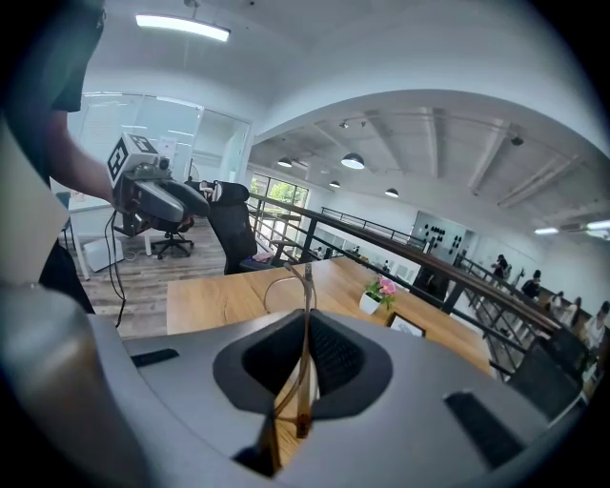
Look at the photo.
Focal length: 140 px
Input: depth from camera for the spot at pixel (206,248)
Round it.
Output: The picture puts the spot at pixel (206,248) at a depth of 214 centimetres.
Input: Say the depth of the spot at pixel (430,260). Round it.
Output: The spot at pixel (430,260) appears at a camera distance of 69 centimetres.
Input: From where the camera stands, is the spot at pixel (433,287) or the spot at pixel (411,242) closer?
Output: Looking at the spot at pixel (433,287) and the spot at pixel (411,242), the camera sits closer to the spot at pixel (433,287).
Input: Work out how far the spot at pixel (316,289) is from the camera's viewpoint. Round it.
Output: Looking through the camera, the spot at pixel (316,289) is about 56 centimetres away.
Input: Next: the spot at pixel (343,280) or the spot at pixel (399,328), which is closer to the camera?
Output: Between the spot at pixel (343,280) and the spot at pixel (399,328), the lens is nearest to the spot at pixel (399,328).
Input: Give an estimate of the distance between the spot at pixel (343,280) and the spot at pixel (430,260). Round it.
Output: The 3D distance between the spot at pixel (343,280) and the spot at pixel (430,260) comes to 55 centimetres.
